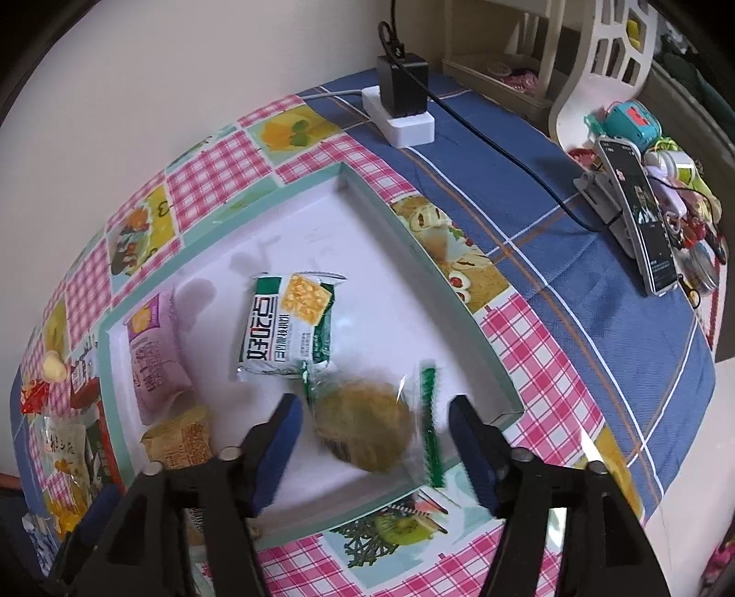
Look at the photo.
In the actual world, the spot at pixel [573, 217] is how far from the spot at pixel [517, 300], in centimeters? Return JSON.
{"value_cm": 9.2}

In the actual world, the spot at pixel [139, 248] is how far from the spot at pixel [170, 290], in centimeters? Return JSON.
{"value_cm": 11.5}

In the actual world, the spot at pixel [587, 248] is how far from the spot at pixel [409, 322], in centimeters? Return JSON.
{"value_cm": 18.4}

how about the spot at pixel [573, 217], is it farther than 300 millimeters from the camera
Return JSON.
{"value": false}

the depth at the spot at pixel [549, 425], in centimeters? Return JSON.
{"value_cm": 15.5}

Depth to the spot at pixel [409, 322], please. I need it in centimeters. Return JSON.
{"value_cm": 18.7}

